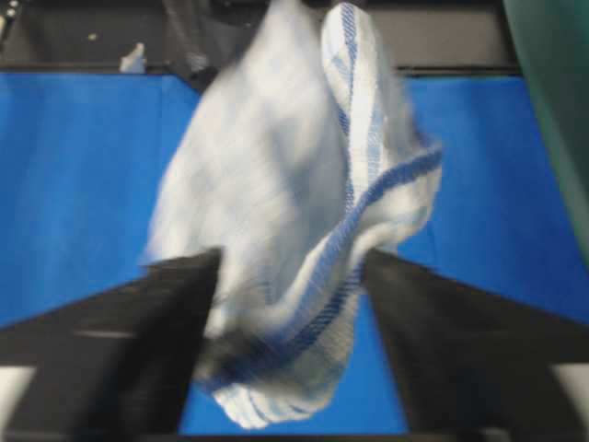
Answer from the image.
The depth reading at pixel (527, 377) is 77 millimeters.
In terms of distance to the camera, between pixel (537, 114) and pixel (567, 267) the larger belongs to pixel (537, 114).
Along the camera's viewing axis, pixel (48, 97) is 587 millimeters out.
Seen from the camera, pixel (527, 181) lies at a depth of 554 millimeters.
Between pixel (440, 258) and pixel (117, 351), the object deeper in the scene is pixel (440, 258).
